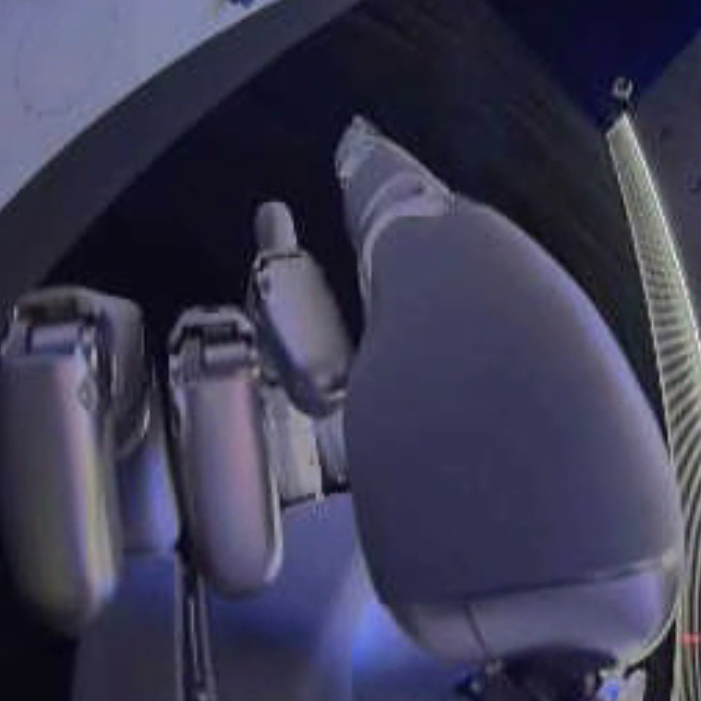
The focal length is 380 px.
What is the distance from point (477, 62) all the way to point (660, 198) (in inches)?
49.20

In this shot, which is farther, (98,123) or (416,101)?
(416,101)

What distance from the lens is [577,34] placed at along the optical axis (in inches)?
75.30

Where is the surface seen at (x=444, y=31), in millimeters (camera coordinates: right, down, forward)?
(436, -1205, 1460)

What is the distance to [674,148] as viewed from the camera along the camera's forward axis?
5.130 ft

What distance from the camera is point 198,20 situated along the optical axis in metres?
0.216

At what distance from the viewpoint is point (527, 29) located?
6.602ft

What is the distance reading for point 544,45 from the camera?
2043 millimetres

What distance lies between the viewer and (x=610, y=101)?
2114 mm

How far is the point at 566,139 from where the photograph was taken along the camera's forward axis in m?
1.699

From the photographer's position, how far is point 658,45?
170.7 centimetres

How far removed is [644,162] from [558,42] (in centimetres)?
93.5

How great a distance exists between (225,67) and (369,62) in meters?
0.986

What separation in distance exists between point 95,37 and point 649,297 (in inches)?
80.86

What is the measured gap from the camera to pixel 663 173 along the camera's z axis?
1.608 m

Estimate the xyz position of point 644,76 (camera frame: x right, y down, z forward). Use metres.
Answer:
(2.186, -1.564, 1.893)

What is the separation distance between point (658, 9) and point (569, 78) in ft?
2.697

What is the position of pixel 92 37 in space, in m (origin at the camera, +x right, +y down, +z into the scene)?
(-0.141, -0.123, 0.141)

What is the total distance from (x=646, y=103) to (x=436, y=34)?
1.873 m
